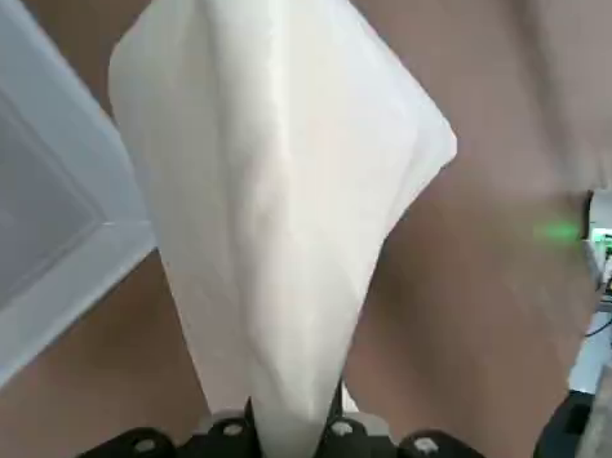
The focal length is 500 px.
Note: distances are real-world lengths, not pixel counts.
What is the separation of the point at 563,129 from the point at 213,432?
3.583 feet

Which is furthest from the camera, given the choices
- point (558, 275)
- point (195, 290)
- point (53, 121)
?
point (558, 275)

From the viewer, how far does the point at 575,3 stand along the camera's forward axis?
107.0 cm

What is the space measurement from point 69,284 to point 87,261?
0.030 m

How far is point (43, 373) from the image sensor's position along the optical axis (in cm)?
37.9

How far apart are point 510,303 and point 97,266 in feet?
2.348

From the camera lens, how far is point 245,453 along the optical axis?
0.104 meters

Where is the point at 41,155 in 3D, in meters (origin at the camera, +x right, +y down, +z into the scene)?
(-0.197, -0.055, 0.381)

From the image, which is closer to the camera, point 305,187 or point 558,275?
point 305,187

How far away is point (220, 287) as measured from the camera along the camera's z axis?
15.9 centimetres

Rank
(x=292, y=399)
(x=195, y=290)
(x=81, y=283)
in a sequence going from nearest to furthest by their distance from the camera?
(x=292, y=399) → (x=195, y=290) → (x=81, y=283)

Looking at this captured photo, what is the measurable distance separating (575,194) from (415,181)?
1.029 m

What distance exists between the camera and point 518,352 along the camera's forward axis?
0.876m

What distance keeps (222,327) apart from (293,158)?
60 millimetres

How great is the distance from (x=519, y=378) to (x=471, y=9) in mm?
638

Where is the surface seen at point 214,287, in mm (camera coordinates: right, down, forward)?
(-29, 19, 161)

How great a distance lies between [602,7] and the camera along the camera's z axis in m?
1.181

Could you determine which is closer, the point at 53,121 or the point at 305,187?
the point at 305,187

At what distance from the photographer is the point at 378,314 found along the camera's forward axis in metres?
0.624

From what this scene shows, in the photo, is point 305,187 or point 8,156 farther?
point 8,156

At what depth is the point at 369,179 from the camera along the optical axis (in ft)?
0.531

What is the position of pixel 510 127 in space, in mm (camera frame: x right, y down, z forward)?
(359, -179, 861)

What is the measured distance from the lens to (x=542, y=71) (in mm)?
952
